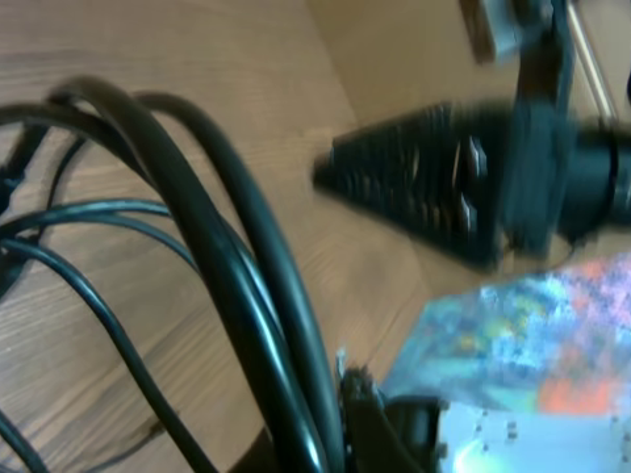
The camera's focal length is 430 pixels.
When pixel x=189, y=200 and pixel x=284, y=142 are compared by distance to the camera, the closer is pixel x=189, y=200.
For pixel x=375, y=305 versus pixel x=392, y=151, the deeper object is pixel x=375, y=305.
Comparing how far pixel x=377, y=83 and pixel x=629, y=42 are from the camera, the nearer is pixel x=629, y=42.
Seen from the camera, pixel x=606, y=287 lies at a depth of 80.9 cm.
